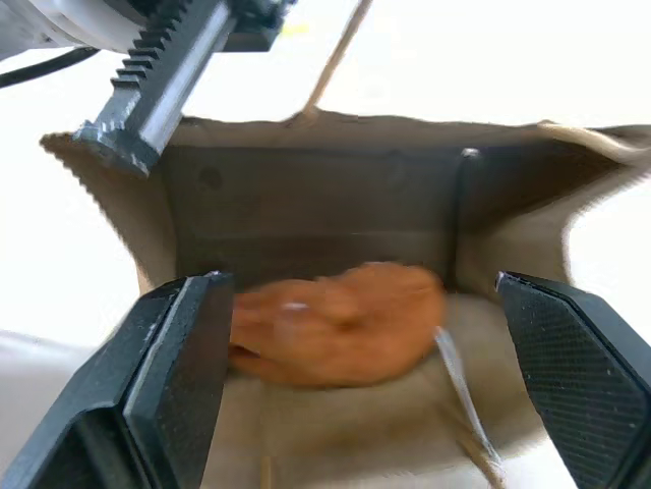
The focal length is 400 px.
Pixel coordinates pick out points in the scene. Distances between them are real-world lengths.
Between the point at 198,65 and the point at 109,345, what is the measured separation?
66 millimetres

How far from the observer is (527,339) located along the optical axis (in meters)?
0.087

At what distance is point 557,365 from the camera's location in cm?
7.4

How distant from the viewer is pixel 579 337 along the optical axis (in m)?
0.068

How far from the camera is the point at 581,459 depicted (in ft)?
0.228

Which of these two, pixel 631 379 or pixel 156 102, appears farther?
pixel 156 102

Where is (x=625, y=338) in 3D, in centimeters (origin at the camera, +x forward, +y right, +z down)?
(6.5, 5.0, 1.5)

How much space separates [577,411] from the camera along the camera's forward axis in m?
0.069

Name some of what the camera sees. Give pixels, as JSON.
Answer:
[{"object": "brown paper bag", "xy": [305, 204]}, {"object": "orange-brown plush toy", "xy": [336, 326]}]

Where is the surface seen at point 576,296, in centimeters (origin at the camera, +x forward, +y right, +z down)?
(7.5, 4.8, 1.0)

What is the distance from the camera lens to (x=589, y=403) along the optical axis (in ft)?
0.217

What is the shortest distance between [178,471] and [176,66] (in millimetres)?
80

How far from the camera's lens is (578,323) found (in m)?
0.069

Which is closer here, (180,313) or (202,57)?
(180,313)

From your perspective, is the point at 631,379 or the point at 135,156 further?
the point at 135,156

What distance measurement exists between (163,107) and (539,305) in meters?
0.089

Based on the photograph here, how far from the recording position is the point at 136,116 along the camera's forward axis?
0.269 feet
